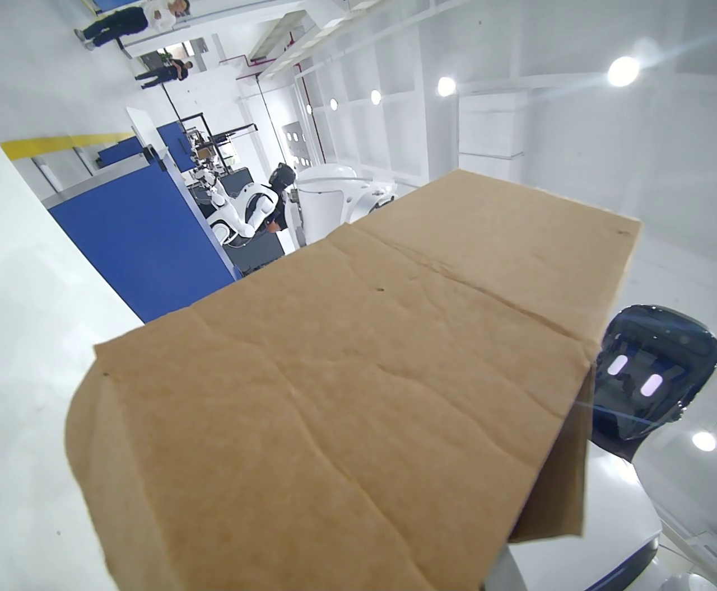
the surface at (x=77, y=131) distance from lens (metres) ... 2.02
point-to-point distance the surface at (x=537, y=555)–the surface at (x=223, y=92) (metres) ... 7.45
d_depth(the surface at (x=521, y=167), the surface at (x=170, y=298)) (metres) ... 5.06
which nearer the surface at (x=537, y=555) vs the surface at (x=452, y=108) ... surface at (x=537, y=555)
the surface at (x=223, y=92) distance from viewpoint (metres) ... 5.35
